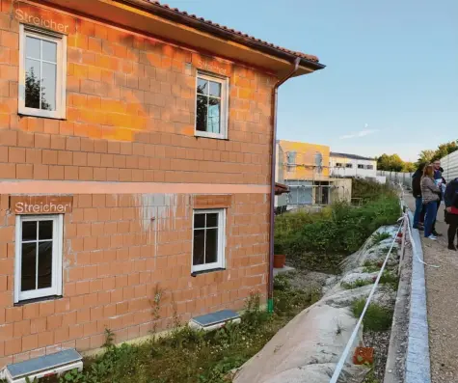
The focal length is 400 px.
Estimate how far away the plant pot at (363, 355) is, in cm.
381.4
